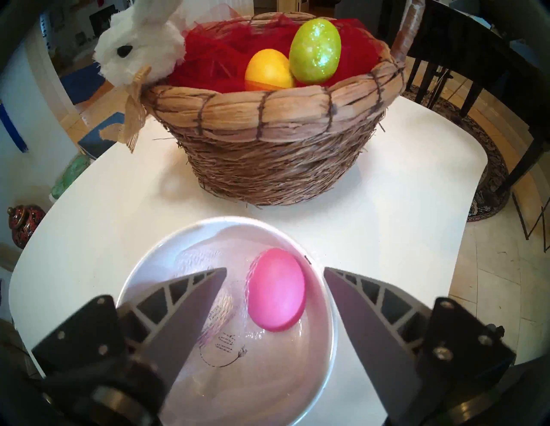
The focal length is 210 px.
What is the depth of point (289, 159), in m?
0.149
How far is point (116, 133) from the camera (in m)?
0.154
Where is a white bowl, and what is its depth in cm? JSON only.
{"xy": [327, 336], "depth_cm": 11.1}
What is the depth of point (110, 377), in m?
0.042
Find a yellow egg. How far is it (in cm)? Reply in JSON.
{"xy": [267, 71], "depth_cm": 13.7}
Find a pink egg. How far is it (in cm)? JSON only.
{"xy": [276, 290], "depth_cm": 12.3}
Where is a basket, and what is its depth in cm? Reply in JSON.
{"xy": [276, 155], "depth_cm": 14.2}
